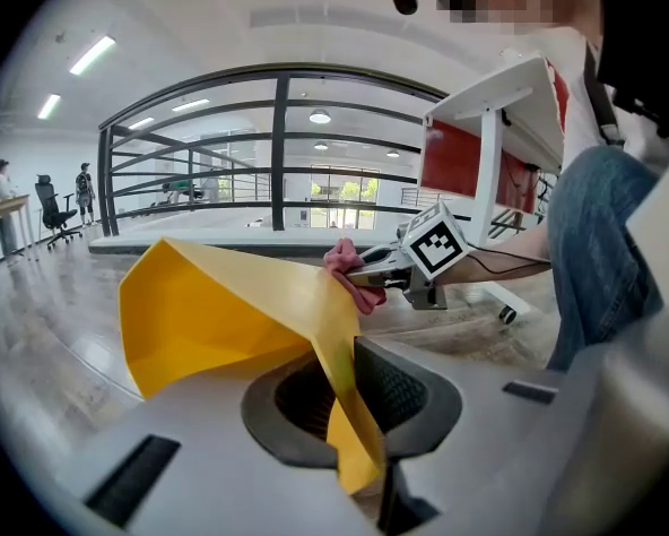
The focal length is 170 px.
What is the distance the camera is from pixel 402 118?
67.7 centimetres

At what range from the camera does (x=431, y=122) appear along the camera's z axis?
577 mm

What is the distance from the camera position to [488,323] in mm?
398

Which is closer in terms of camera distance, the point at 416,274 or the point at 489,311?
the point at 416,274

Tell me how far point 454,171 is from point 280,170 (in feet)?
2.974

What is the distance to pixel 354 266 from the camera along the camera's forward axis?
28.4 cm

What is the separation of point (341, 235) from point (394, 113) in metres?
0.734

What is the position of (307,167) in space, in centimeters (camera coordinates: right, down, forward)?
(-13.7, -49.6, 76.6)

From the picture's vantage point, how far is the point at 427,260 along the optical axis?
19.8 centimetres

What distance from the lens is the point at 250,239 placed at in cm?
80.4

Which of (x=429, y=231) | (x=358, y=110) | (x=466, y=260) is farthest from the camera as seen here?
(x=358, y=110)

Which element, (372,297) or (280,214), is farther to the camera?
(280,214)

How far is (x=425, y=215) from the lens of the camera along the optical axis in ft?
0.690

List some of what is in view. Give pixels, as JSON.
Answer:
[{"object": "thin yellow wall", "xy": [339, 390]}, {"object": "white desk", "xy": [497, 141]}]

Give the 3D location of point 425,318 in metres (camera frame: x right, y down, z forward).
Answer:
(0.258, 0.148, 0.445)

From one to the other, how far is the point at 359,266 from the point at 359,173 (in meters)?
0.713

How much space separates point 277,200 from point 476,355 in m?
0.981

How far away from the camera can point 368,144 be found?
73.6 centimetres
